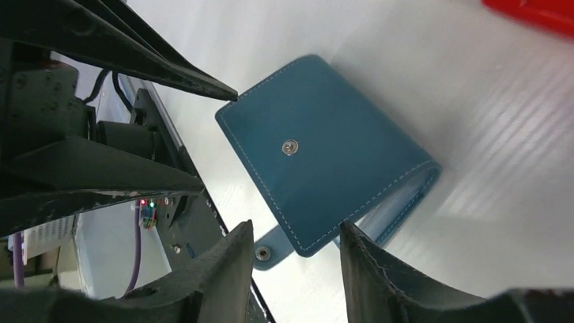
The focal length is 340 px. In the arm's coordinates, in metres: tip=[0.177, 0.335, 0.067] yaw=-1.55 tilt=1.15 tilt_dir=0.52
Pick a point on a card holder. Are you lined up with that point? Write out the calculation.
Card holder: pixel (339, 169)
Where the gripper would land, going straight down: (305, 226)
Gap right in the picture ≈ 0.007 m
Gap up in the picture ≈ 0.026 m
Picture right, in the arm's axes = (cos(yaw), sin(yaw)) = (cos(-1.55), sin(-1.55)) = (0.021, -1.000)
Picture up, in the arm's axes = (-sin(yaw), cos(yaw)) = (1.000, 0.021)
Move = gap right · picture right + gap up · picture up = 0.007 · (0.021, -1.000) + 0.026 · (1.000, 0.021) = (0.026, -0.006) m
Target = tip + move = (0.177, 0.335) + (0.026, -0.006) = (0.203, 0.329) m
Distance to move = √(0.026² + (-0.006)²) = 0.027 m
Lined up (within 0.02 m)? 0.027 ≥ 0.02, so no
